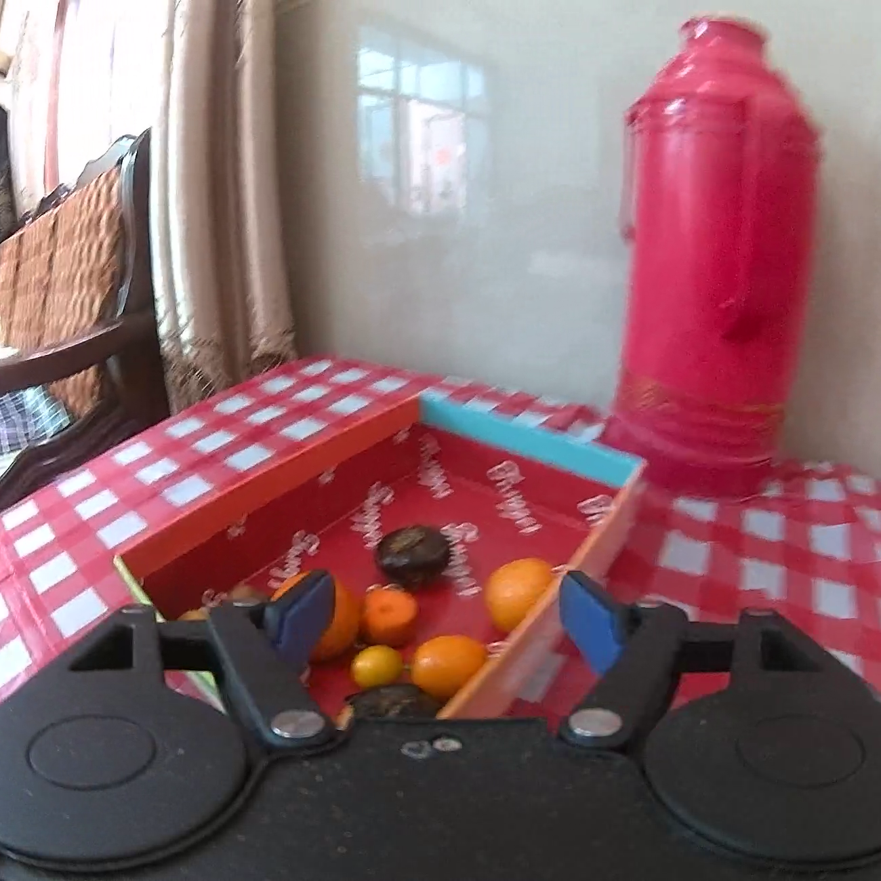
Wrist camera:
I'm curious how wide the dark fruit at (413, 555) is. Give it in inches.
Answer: 1.6 in
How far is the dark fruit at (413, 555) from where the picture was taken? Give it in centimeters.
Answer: 26.3 cm
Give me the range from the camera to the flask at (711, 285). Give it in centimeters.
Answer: 28.3 cm
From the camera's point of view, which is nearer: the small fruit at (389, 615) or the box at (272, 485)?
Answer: the small fruit
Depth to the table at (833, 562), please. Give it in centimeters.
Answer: 27.4 cm
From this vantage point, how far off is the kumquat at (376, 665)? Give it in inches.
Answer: 8.2 in
